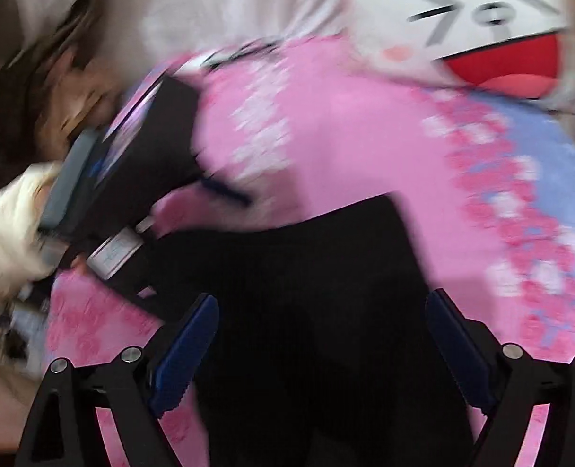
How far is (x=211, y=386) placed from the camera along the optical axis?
0.17m

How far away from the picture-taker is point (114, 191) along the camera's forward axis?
0.342 feet

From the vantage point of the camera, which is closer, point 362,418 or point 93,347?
point 362,418

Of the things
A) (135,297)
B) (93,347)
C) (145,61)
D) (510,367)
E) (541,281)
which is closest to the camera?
(510,367)

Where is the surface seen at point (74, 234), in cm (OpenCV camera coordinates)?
(-10.8, 0.3, 11.8)

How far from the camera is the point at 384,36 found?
29.3 centimetres

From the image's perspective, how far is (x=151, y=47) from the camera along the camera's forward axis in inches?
19.05

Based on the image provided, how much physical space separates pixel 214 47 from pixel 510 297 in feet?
1.99

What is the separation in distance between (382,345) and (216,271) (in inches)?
4.90

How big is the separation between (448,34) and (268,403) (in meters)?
0.40

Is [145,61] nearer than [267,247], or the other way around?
[267,247]

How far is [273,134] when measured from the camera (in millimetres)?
303

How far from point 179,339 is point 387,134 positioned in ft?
0.93

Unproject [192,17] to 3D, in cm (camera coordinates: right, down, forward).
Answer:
(-20.1, -41.0, 42.9)

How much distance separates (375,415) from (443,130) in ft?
0.97

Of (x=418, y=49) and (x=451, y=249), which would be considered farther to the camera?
(x=418, y=49)

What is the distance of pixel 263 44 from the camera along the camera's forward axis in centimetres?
44.1

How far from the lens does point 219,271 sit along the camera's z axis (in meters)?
0.21

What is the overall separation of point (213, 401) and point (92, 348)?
0.449 feet

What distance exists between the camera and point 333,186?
0.853 ft

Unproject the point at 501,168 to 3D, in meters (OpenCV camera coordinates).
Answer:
(0.231, -0.069, 0.248)

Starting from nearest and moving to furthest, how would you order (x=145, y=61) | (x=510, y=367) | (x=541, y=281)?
(x=510, y=367)
(x=541, y=281)
(x=145, y=61)

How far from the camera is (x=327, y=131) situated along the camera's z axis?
0.30m
